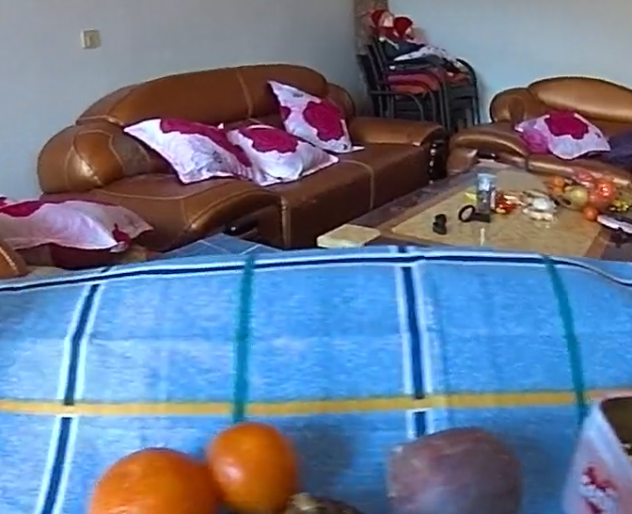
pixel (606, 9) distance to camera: 3411 mm
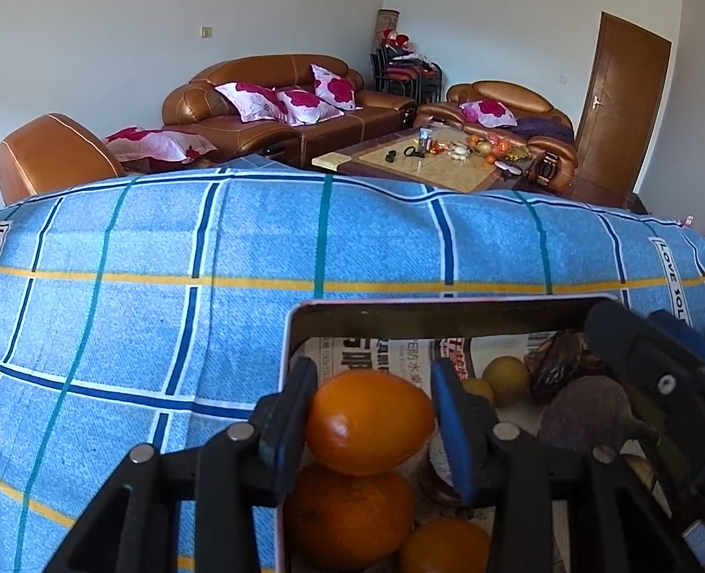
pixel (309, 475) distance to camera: 103 mm
